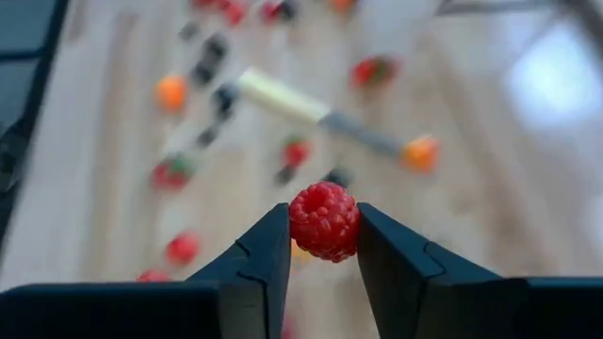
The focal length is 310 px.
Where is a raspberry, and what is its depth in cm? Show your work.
Pixel: (323, 219)
Endpoints: (324, 181), (324, 259)
Span in pixels = 259 - 181 = 78 px
True span ≈ 2.5 cm
Distance from the camera = focal length * true span / span in pixels = 310 * 2.5 / 78 = 9.9 cm
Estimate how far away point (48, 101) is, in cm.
35.1
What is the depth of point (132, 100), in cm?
35.6
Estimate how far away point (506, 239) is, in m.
0.300
